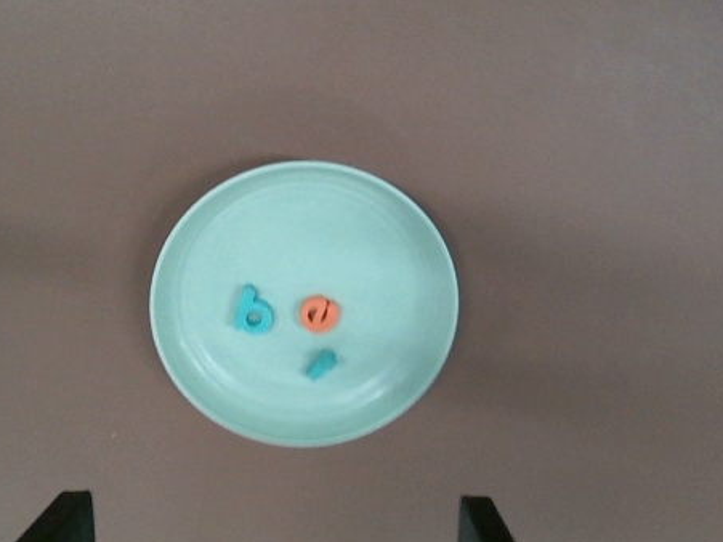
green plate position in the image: <367, 249>
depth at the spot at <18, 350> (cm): 41.5
